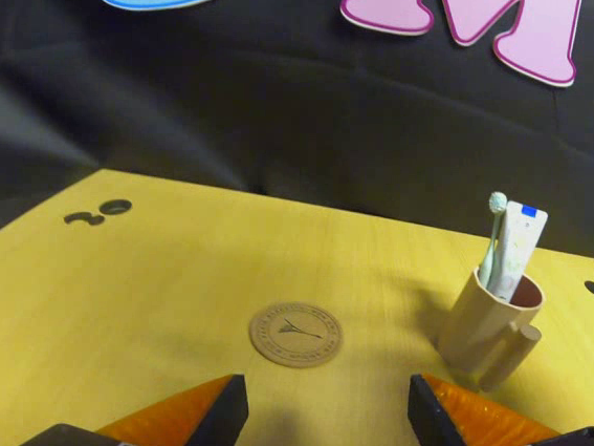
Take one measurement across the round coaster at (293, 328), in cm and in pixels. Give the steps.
True size ~ 8.8 cm
Edges: (249, 334), (341, 334)
Size in pixels = 341 - 249 = 92 px
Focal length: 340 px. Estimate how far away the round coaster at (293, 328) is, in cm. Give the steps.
Depth = focal length * true size / size in pixels = 340 * 8.8 / 92 = 32.5 cm
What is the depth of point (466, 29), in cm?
35.2
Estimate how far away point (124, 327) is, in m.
0.255
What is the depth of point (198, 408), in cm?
11.0
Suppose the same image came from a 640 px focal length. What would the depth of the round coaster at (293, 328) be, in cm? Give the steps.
Depth = focal length * true size / size in pixels = 640 * 8.8 / 92 = 61.2 cm
